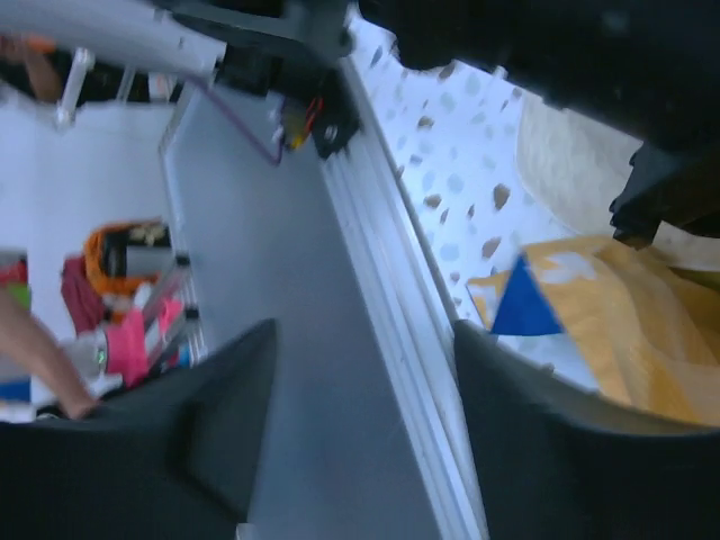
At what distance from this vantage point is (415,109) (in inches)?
16.19

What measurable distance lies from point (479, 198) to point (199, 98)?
0.684 metres

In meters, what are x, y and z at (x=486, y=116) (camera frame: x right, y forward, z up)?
(0.094, 0.353, 0.129)

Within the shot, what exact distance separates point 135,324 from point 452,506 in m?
0.850

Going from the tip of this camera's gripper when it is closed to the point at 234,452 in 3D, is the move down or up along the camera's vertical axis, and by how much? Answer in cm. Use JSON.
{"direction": "down", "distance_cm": 2.3}

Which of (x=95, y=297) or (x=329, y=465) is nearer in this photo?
(x=329, y=465)

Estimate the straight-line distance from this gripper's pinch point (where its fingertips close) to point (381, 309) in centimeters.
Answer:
29.1

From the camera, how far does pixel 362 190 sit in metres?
0.464

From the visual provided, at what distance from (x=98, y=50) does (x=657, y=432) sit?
2.542 ft

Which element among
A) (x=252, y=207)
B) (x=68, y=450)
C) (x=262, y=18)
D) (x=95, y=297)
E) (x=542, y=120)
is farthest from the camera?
(x=95, y=297)

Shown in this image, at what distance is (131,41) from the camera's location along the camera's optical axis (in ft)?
2.093

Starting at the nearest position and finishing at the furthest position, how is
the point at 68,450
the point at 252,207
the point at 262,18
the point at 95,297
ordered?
the point at 68,450
the point at 262,18
the point at 252,207
the point at 95,297

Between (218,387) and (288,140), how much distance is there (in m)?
0.522

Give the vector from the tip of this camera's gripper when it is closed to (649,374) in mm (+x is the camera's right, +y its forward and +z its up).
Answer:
(158, 95, -36)

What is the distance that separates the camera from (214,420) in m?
0.090

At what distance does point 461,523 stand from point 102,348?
0.878 m

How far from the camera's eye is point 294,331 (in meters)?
0.562

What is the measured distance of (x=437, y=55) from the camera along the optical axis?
128 millimetres

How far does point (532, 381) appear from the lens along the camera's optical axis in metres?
0.091

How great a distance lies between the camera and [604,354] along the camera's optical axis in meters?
0.255

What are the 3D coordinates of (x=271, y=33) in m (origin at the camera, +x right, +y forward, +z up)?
(-0.030, 0.134, 0.075)

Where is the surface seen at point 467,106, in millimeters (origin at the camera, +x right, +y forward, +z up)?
(82, 367, 142)

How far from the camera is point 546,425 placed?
0.073m

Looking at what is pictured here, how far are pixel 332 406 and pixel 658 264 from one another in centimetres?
35.5

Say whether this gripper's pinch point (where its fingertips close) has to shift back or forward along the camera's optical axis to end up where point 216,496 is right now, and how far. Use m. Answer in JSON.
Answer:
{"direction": "back", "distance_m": 0.059}

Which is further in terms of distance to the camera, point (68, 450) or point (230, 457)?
point (230, 457)

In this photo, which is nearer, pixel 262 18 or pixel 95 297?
pixel 262 18
